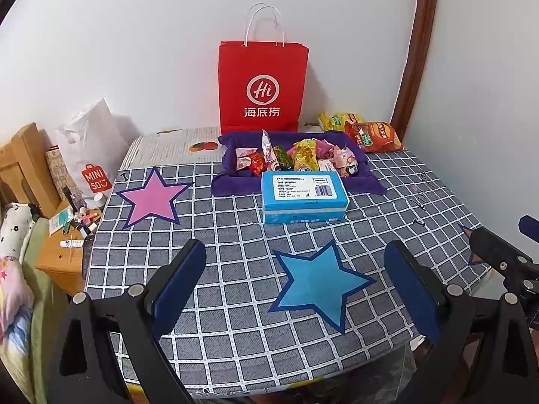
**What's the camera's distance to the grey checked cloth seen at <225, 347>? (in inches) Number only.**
9.1

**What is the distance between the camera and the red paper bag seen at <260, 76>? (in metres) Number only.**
0.531

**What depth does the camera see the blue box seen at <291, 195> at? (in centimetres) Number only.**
40.5

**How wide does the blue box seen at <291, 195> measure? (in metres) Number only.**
0.098

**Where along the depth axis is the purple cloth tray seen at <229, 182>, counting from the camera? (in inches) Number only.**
17.9

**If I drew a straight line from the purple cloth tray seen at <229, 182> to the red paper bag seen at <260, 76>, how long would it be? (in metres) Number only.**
0.279

